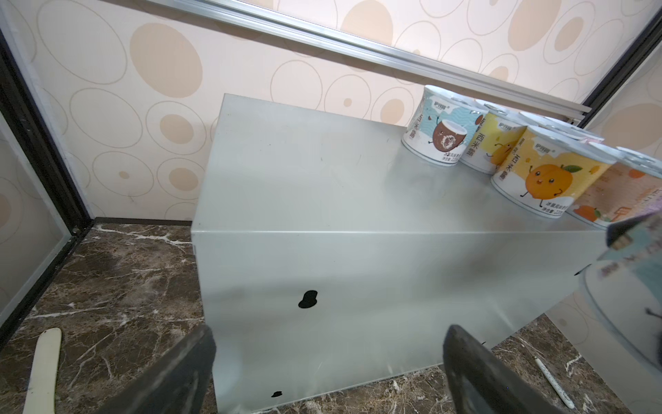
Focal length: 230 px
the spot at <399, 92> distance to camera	51.3 cm
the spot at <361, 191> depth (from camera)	18.3 cm
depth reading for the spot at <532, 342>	55.2 cm
